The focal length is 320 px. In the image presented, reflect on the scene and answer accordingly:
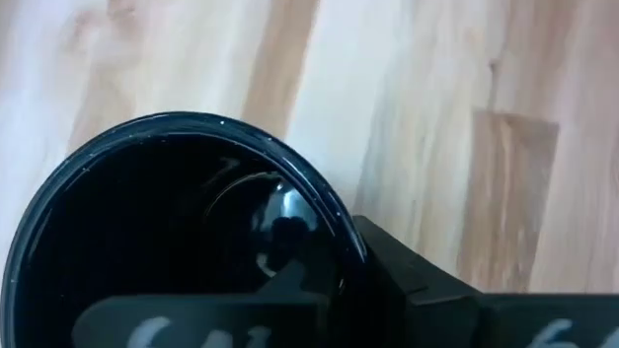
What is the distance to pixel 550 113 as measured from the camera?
6.09 inches

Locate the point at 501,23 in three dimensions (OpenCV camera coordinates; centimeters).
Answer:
(9.9, -7.8, 16.2)

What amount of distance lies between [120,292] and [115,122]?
0.116m

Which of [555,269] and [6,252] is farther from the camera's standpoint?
[6,252]

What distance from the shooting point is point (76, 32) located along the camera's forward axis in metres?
0.205

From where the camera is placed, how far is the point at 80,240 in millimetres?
106

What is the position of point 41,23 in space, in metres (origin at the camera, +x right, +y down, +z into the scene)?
(-0.174, -0.098, 0.209)

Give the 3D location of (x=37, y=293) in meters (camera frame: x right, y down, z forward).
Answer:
(-0.082, 0.036, 0.096)

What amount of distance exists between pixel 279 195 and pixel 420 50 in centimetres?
10.7

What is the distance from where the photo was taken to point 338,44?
0.578ft

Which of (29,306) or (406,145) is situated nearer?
(29,306)

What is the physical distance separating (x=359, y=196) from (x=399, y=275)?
0.334 feet

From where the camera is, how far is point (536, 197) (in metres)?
0.152

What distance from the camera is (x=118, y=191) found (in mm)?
109

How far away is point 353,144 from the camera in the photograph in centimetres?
17.0

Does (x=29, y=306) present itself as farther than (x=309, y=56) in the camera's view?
No

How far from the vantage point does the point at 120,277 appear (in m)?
0.119

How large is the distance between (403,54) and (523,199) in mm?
95

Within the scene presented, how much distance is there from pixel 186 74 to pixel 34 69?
106 mm

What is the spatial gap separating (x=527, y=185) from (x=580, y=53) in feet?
0.233

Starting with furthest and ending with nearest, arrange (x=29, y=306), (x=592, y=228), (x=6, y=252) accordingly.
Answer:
1. (x=6, y=252)
2. (x=592, y=228)
3. (x=29, y=306)

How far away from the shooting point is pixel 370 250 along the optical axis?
0.079 meters

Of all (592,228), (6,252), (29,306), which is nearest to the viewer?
(29,306)
